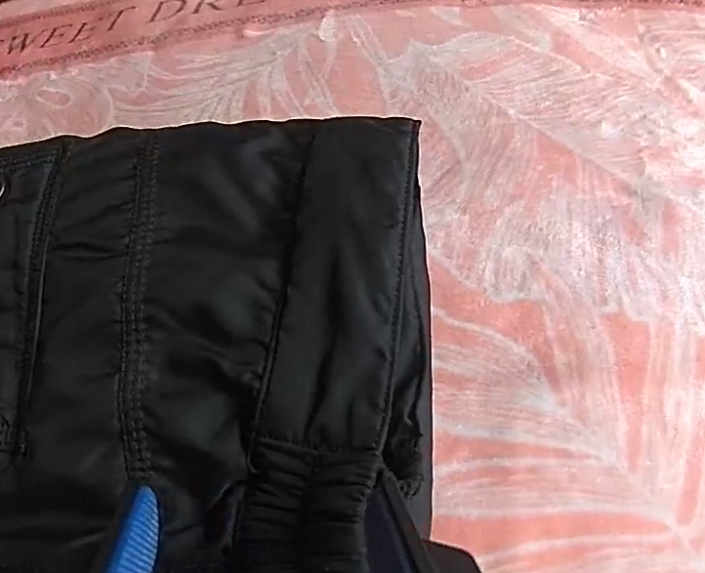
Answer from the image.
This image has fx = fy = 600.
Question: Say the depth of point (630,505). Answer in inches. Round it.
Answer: approximately 8 in

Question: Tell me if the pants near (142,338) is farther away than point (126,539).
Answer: yes

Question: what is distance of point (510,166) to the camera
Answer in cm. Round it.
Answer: approximately 31 cm

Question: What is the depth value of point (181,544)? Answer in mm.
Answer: approximately 158 mm

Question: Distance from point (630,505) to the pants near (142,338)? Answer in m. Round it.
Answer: approximately 0.19 m

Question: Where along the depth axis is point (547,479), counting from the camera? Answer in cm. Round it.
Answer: approximately 21 cm

